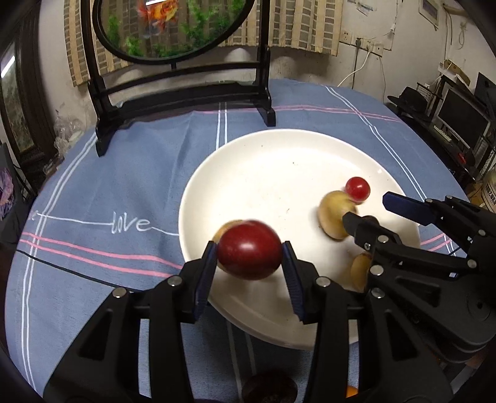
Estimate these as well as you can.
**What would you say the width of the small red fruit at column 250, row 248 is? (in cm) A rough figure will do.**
4 cm

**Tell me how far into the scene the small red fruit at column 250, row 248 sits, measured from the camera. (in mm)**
94 mm

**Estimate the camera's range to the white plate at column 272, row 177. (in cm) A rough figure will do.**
23 cm

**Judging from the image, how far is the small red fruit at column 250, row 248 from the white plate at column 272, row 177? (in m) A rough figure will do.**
0.15 m

